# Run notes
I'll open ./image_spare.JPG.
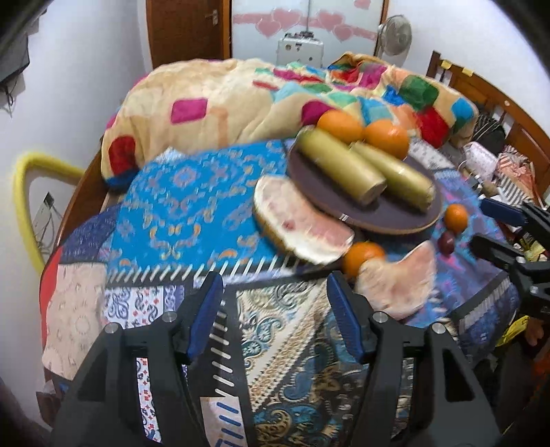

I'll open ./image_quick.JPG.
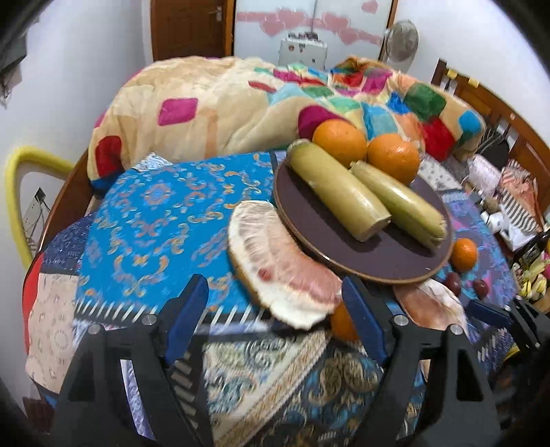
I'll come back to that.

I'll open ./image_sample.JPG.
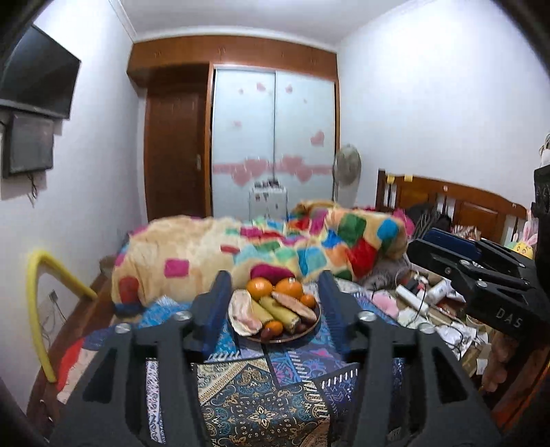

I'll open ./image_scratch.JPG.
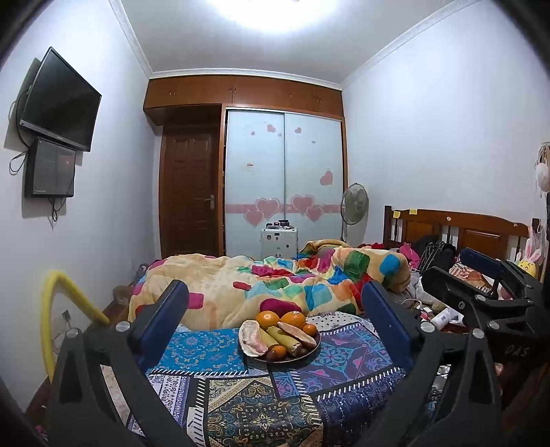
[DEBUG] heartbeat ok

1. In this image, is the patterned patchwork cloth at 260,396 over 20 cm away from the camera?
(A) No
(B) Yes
B
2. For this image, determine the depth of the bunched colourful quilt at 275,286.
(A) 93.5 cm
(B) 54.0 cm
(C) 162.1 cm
A
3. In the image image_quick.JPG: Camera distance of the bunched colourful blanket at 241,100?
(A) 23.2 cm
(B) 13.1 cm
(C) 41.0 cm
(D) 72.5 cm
C
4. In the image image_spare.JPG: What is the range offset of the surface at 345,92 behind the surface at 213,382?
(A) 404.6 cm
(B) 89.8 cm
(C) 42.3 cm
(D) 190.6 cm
C
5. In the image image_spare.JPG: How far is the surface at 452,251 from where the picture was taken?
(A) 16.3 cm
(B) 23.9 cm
A
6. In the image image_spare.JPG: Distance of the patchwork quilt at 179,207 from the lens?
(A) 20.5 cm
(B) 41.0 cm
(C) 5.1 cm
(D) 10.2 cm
A
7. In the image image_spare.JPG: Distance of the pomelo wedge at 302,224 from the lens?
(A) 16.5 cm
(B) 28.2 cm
A
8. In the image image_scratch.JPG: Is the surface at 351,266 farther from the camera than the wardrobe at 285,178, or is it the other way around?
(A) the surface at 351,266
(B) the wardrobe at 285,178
B
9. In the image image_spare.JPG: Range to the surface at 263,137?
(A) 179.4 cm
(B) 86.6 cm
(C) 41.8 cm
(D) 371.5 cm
C
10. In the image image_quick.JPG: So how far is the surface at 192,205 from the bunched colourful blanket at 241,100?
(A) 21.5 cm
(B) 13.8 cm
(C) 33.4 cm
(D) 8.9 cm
C
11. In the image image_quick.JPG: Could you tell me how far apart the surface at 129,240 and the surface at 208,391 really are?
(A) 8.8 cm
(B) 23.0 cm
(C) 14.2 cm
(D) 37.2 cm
C
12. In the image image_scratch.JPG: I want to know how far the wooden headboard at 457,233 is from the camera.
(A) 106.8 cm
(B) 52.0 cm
A
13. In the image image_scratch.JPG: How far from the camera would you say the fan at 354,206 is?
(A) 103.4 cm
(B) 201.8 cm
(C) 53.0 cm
B
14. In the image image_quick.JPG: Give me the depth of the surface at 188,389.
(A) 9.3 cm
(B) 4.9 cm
A
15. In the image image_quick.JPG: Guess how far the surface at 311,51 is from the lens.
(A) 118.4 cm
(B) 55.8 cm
A
